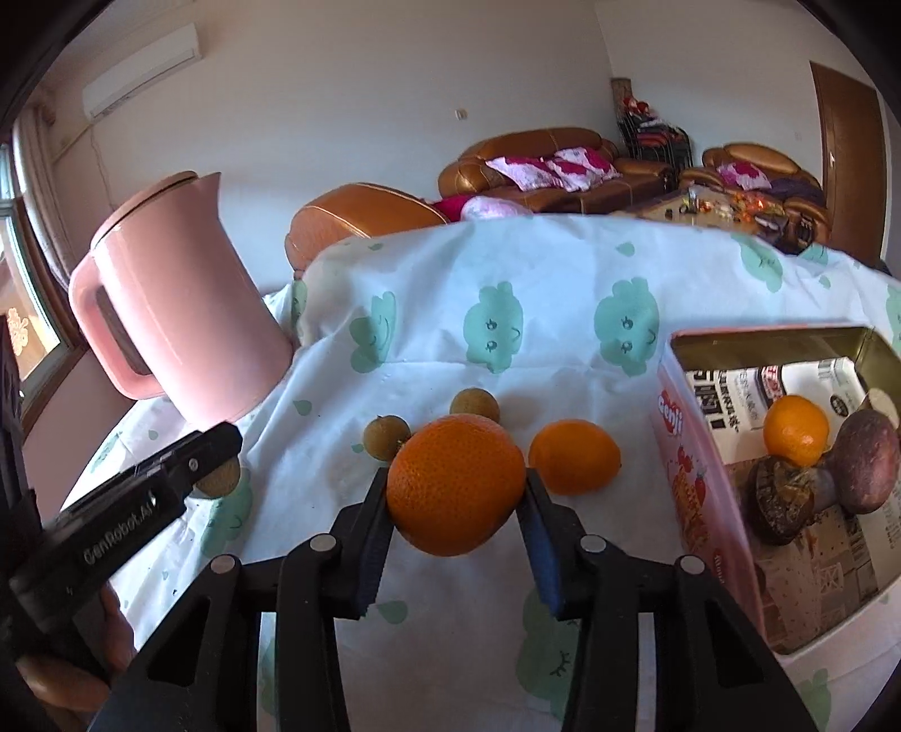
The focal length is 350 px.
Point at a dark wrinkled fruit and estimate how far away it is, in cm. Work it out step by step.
Pixel: (386, 436)
Edge pixels: (369, 454), (399, 418)
Size in pixels = √((399 - 369)² + (454 - 418)²) = 47 px
Actual size ≈ 2.5 cm
Depth = focal length · actual size / size in pixels = 350 · 2.5 / 47 = 18.6 cm
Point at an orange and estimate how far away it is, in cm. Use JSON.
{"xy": [458, 476], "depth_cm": 9.3}
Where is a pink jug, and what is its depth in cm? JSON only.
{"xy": [189, 306], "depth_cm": 20.8}
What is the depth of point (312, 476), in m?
0.19
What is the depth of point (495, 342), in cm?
23.3
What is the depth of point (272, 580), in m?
0.07
